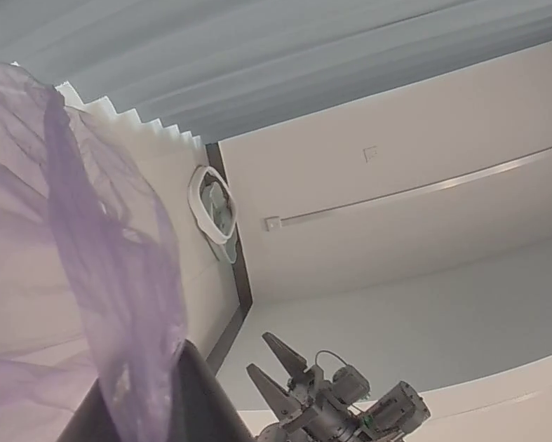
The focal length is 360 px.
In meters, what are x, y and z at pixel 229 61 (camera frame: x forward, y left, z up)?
(0.965, 0.113, 0.446)

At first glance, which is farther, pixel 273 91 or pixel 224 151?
pixel 224 151

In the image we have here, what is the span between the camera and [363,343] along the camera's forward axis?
1778 millimetres

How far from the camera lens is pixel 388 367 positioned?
155.6 cm

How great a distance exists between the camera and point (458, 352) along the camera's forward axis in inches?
62.25

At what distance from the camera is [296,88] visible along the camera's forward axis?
1376 mm

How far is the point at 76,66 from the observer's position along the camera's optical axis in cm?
66.1

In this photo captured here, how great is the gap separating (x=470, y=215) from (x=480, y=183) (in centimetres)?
19.3

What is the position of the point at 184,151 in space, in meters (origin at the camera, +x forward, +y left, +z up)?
(1.719, 0.438, 0.334)

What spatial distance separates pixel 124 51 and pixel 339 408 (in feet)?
2.422

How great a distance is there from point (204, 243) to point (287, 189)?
61.0cm

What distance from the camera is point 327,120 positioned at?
6.724 feet

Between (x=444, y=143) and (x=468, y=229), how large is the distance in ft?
1.747

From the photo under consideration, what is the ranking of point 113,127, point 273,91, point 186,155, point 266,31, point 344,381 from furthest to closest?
point 186,155
point 273,91
point 113,127
point 266,31
point 344,381

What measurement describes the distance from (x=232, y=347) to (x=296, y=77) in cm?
126.3

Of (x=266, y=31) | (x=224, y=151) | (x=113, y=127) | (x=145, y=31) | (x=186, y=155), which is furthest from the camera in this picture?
(x=224, y=151)

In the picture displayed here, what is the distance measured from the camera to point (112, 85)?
0.864 m

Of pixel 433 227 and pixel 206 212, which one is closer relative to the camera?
pixel 206 212

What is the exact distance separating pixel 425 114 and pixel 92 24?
190.7 centimetres

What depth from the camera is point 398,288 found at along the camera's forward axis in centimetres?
229.4

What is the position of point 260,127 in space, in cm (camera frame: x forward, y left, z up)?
(191.5, 6.9, 49.0)

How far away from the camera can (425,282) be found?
89.96 inches

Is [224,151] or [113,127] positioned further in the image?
[224,151]
